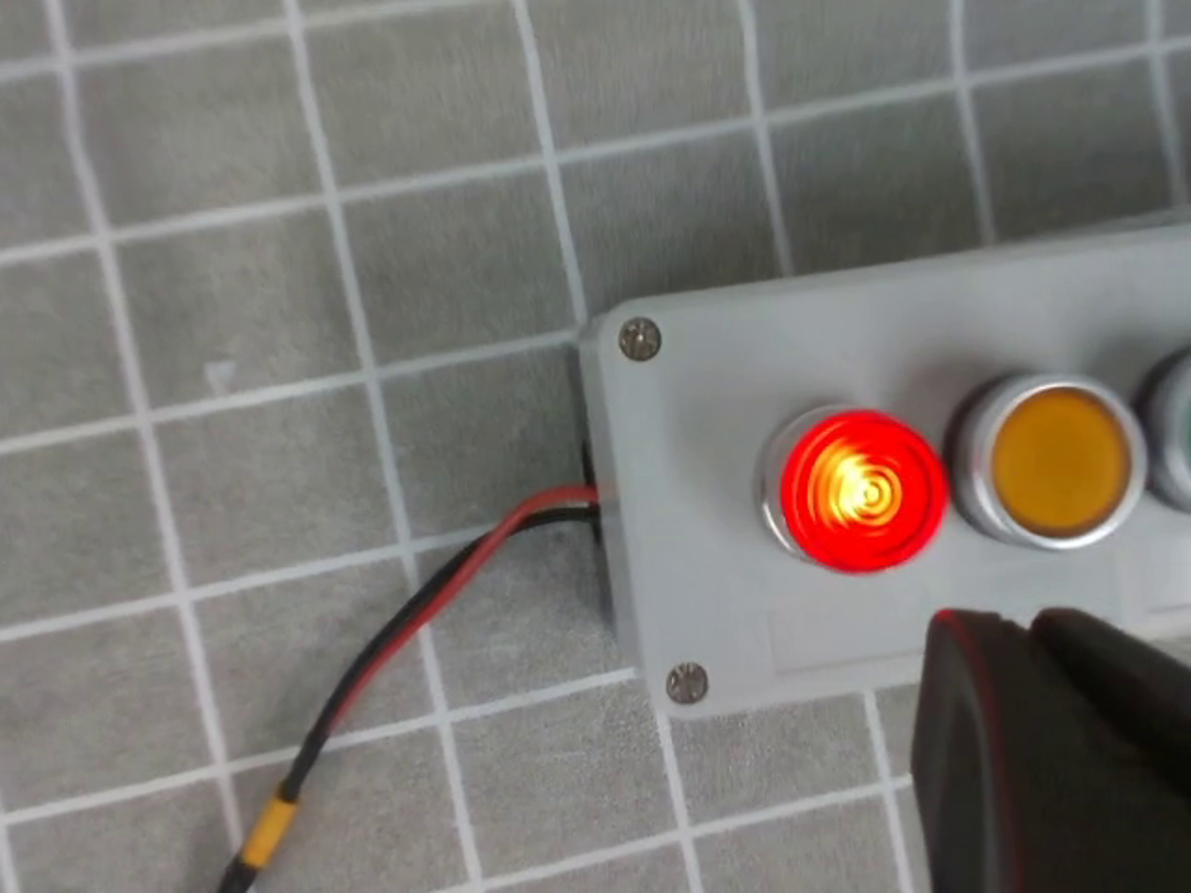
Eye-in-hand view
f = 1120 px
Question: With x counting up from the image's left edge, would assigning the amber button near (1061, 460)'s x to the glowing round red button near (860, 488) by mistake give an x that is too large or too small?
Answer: too large

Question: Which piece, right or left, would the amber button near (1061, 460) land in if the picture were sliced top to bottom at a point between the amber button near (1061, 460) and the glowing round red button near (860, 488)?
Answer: right

